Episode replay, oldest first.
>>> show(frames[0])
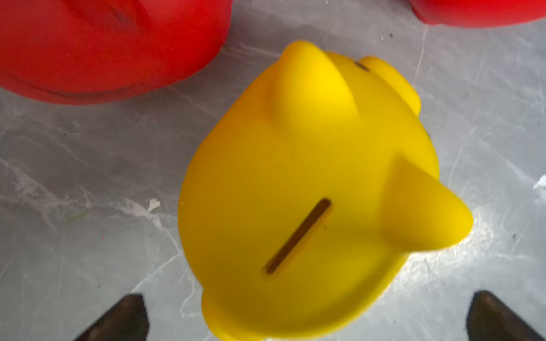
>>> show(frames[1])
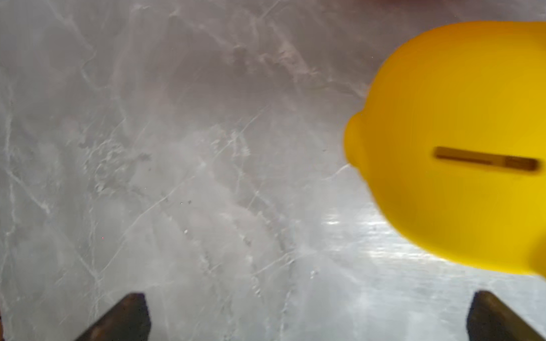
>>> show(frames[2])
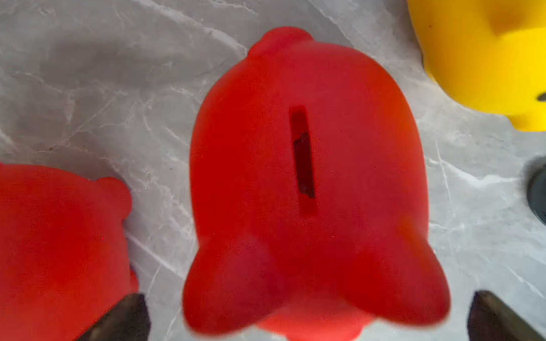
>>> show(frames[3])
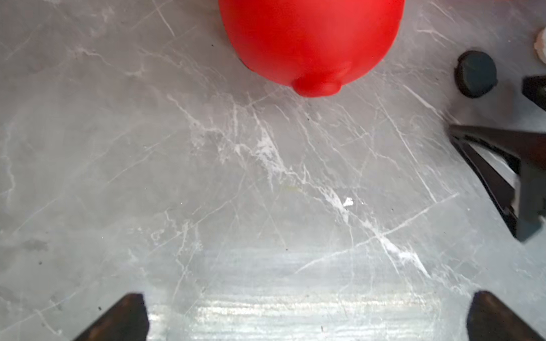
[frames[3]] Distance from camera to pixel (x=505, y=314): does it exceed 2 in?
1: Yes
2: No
1

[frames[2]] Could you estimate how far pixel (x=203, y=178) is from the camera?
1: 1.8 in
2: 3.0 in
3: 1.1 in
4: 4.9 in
4

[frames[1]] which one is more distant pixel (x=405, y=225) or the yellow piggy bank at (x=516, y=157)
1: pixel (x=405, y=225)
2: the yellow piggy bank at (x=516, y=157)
1

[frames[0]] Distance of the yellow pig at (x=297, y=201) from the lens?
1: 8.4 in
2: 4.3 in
2

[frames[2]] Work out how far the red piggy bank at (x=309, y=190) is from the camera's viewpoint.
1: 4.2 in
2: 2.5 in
1

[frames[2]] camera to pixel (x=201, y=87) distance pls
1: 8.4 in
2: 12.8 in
1

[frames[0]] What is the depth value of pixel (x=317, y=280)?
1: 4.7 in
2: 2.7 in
1

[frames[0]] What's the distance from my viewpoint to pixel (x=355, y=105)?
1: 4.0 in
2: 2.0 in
1

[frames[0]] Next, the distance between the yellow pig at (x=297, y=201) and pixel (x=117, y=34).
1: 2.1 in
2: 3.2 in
2

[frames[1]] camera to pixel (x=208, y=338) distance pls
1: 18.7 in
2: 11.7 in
2

